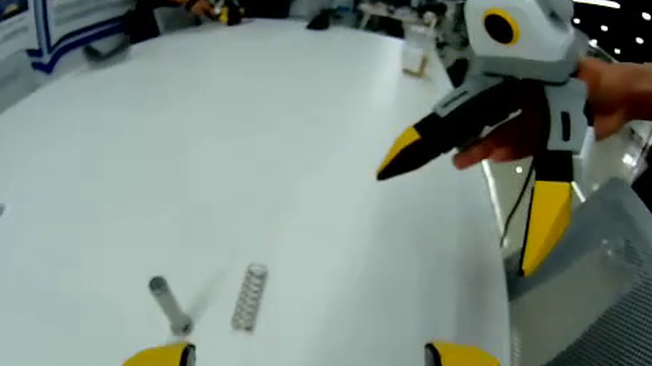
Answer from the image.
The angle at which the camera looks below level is 37 deg.
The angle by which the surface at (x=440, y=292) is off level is 0 deg.
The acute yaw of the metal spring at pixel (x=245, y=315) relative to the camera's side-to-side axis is 84 deg.
